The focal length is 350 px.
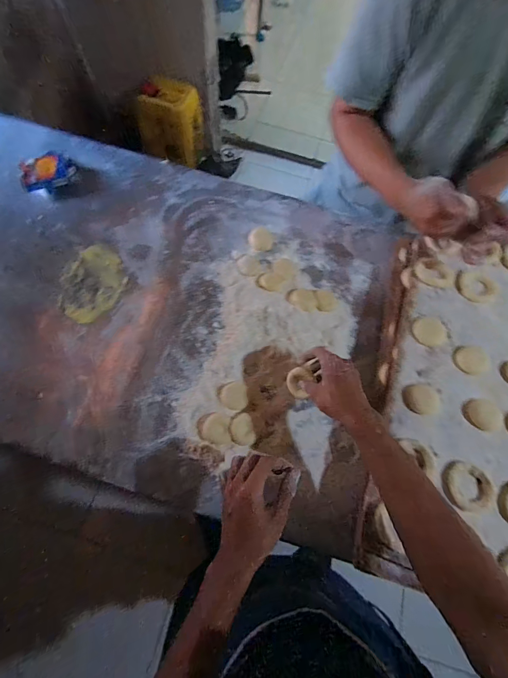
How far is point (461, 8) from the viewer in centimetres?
48.2

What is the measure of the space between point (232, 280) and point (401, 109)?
411 millimetres

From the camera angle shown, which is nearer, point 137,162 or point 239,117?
point 137,162

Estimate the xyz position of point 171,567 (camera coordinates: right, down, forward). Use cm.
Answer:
(-11.3, 31.3, 47.6)

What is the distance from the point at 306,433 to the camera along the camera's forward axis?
56.8 centimetres

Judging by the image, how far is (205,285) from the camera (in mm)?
661

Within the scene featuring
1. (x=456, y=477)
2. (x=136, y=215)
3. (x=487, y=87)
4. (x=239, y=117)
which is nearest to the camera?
(x=456, y=477)

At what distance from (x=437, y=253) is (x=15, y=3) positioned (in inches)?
66.18

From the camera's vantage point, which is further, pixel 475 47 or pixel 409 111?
pixel 409 111

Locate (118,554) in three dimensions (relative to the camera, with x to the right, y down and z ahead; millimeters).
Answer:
(-181, 286, 462)

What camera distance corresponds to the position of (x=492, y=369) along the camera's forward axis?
1.844 feet

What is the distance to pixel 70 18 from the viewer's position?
1.361m

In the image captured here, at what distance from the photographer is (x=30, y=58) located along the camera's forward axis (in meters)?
1.335

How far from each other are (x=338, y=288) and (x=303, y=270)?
0.077 m

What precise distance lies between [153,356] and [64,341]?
0.512 feet

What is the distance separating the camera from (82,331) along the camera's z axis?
605 millimetres

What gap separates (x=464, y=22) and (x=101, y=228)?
67.2cm

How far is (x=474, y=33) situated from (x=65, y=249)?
2.458ft

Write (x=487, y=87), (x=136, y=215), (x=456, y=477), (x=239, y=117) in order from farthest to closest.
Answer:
(x=239, y=117) → (x=136, y=215) → (x=487, y=87) → (x=456, y=477)

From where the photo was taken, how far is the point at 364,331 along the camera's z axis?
0.673 metres

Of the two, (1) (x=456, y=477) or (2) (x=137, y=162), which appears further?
(2) (x=137, y=162)

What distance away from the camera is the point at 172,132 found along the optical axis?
1.682 m

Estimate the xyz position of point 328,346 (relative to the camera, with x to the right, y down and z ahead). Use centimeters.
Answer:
(13.4, 1.3, 61.9)
